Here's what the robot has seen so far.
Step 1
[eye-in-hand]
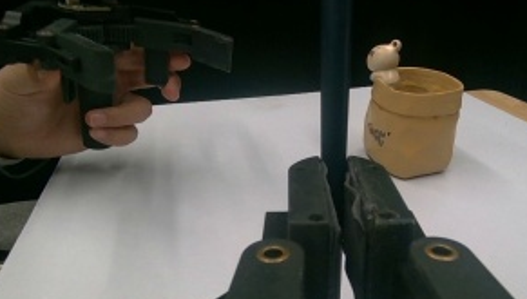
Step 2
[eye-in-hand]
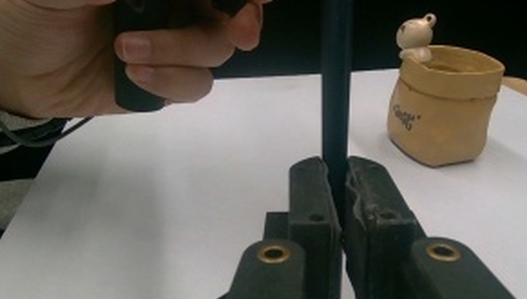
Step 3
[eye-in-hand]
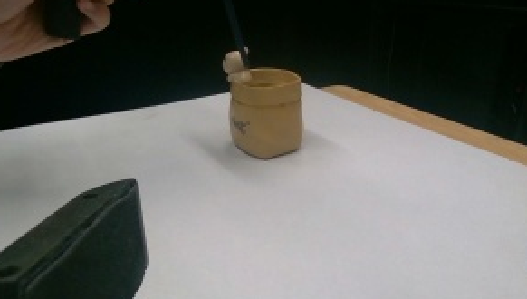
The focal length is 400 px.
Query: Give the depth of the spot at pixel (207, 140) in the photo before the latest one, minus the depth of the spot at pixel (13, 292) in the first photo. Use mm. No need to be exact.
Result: 111 millimeters
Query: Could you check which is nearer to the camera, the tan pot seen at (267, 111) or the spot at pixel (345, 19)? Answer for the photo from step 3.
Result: The tan pot seen at (267, 111)
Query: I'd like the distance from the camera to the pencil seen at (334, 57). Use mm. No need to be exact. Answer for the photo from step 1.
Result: 81 millimeters
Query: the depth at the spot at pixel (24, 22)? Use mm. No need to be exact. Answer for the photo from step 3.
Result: 327 millimeters
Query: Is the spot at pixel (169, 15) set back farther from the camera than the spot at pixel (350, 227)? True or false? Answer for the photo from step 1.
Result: True
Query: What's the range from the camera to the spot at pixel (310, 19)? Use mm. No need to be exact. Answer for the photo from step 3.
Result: 1234 millimeters
